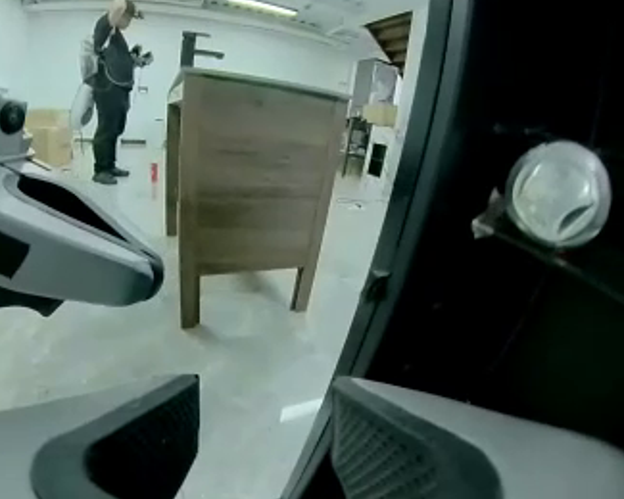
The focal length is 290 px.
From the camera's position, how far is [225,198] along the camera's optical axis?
763mm

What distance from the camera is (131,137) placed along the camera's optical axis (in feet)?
15.07

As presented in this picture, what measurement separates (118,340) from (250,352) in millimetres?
417

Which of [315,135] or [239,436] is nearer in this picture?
[239,436]

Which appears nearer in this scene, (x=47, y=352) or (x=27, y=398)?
(x=27, y=398)

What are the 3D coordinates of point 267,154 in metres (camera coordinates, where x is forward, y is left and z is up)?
(0.765, 0.119, 0.263)

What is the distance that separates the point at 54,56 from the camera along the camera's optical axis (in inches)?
123.07

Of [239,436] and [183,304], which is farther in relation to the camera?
[183,304]

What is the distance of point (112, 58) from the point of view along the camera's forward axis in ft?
5.80

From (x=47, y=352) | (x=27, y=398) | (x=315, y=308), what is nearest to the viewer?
(x=27, y=398)

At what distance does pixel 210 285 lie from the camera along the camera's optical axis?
1133mm

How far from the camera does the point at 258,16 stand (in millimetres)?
4303

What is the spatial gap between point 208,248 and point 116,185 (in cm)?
211.0

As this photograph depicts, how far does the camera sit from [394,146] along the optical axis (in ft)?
10.71

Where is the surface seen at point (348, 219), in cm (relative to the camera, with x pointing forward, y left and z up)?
(230.0, -29.2, 23.5)

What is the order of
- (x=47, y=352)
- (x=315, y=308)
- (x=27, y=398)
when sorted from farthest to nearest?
(x=315, y=308), (x=47, y=352), (x=27, y=398)

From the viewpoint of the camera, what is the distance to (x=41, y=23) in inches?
108.92

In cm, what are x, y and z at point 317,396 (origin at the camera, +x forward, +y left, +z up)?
(75.2, -2.3, -40.2)

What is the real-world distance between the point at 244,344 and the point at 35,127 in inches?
134.79

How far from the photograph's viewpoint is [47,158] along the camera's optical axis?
2225 millimetres

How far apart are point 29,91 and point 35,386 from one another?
18.664 feet

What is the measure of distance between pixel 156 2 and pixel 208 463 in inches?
237.10

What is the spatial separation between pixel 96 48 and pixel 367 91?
12.945ft
